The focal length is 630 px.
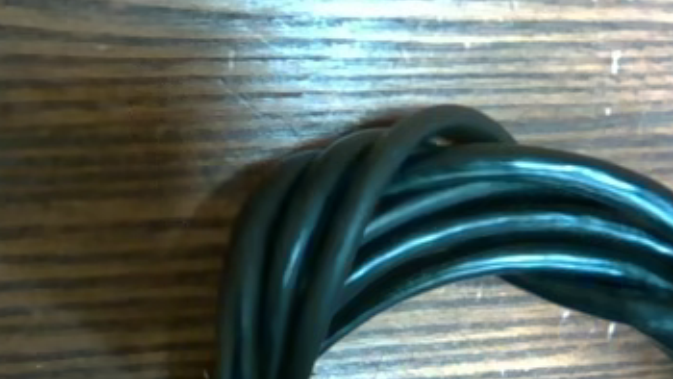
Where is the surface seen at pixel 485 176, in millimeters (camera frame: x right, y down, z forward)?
(20, -2, 89)

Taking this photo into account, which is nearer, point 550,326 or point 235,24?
point 235,24

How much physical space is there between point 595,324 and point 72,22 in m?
0.096

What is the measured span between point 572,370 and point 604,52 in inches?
2.08

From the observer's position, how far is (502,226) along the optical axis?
0.092 metres

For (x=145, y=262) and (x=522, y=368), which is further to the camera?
(x=522, y=368)

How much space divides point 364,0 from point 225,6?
0.019m

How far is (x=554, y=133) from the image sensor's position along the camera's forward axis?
0.102m

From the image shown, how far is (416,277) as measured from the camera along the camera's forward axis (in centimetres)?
9.1

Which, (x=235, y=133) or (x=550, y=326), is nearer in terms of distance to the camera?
(x=235, y=133)

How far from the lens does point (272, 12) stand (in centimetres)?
8.6

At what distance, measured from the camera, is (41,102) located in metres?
0.079

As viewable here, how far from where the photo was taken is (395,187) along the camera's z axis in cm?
8.7

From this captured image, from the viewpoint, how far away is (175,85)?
84 millimetres

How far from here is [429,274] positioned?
0.300ft

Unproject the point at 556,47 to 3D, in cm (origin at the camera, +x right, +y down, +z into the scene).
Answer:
(3.2, -2.1, 9.9)

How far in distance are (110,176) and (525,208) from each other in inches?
2.31

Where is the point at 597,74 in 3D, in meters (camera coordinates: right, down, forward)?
(0.039, -0.018, 0.102)

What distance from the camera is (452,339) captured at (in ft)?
0.343
